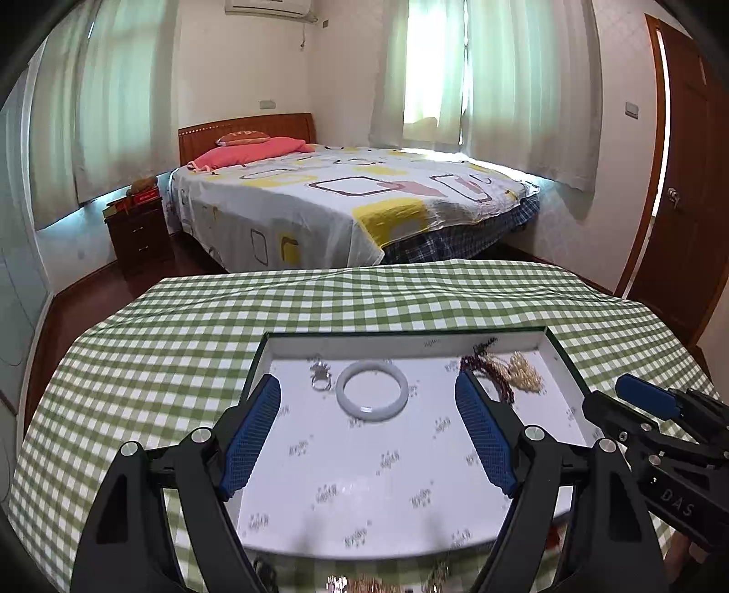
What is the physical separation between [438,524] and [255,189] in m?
0.86

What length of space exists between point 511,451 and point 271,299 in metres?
0.38

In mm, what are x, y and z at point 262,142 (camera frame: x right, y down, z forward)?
(-813, -1243, 1763)

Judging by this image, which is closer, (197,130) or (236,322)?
(236,322)

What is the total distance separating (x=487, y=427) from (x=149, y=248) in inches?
85.59

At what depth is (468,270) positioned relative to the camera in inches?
19.72

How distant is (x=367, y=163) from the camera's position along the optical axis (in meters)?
1.21

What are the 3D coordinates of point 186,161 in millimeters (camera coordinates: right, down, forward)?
(-1444, -1140, 1645)

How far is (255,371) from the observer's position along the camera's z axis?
0.805 ft

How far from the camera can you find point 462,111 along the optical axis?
142.9 centimetres

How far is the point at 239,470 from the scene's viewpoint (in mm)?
66

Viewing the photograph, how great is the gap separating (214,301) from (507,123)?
171.7 centimetres

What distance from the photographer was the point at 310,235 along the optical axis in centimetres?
60.6

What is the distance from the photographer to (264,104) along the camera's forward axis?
198.0 cm

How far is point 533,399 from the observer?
0.25m

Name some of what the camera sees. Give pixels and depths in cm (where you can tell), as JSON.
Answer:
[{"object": "door", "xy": [683, 182]}, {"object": "nightstand", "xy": [136, 229], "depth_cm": 135.9}, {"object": "bed", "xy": [346, 201], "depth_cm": 58.0}, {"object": "dark red bead string", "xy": [489, 369]}, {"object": "pearl strand", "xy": [524, 375]}, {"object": "white-lined tray", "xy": [560, 364], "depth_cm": 26.0}]

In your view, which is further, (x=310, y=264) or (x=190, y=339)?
(x=310, y=264)

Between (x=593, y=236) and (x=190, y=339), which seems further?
(x=593, y=236)
